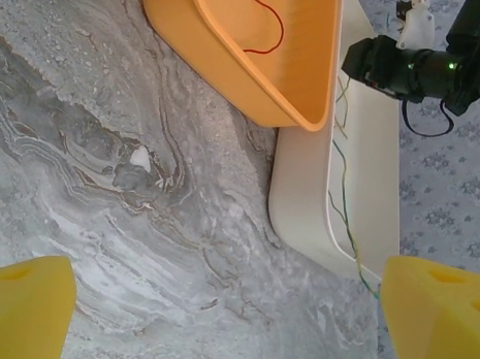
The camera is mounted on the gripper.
The vertical direction in the picture that takes the orange tray at [201, 7] to the white tray at [305, 221] is down.
To place the orange tray at [201, 7] at the white tray at [305, 221], the robot would have to move it horizontally to the right in the image.
